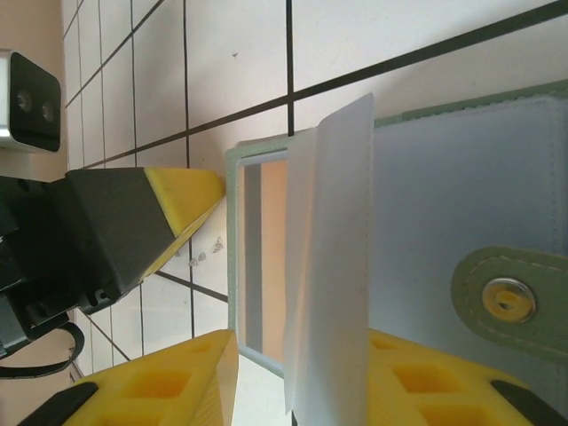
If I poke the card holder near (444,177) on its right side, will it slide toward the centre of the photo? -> yes
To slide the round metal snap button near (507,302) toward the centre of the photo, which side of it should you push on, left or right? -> right
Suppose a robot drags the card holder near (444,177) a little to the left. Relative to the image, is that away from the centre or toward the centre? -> toward the centre
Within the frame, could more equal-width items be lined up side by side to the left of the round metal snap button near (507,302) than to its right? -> yes
